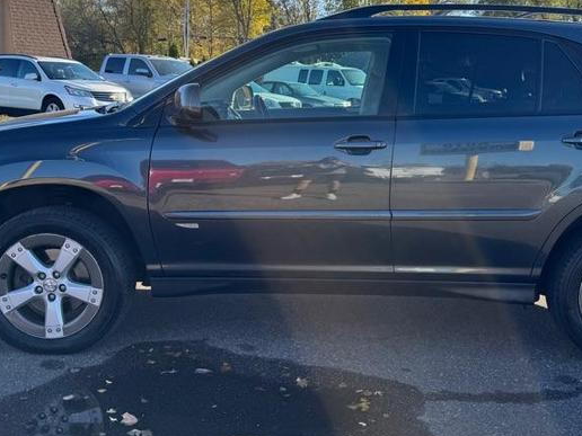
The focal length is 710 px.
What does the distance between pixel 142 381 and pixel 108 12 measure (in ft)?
182

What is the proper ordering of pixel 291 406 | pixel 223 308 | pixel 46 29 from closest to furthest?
pixel 291 406 < pixel 223 308 < pixel 46 29

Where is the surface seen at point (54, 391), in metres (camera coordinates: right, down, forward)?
(-1.17, 0.86, 3.64)

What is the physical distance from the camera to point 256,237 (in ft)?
12.7

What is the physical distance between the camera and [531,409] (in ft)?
11.3

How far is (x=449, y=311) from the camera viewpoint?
476cm

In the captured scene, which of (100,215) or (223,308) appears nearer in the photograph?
(100,215)

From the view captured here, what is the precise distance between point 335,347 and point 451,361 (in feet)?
2.21

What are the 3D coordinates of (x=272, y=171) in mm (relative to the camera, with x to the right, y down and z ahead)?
(-97, -248, 3777)

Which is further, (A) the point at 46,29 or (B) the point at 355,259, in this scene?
(A) the point at 46,29

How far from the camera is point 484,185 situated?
3.69 m

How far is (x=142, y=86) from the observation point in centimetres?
1927

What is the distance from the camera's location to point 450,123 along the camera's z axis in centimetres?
371

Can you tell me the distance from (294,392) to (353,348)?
657 mm

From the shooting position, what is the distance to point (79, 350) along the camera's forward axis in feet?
13.4

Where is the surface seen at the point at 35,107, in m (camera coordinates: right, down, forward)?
(-6.12, -2.67, 17.27)

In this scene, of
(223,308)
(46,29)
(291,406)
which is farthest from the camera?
(46,29)

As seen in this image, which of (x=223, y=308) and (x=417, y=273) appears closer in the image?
(x=417, y=273)

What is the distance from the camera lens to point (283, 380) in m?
3.74

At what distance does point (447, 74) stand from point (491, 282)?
117 cm

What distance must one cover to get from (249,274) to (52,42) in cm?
2647

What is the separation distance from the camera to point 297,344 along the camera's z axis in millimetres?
4213

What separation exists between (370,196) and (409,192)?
0.69 feet
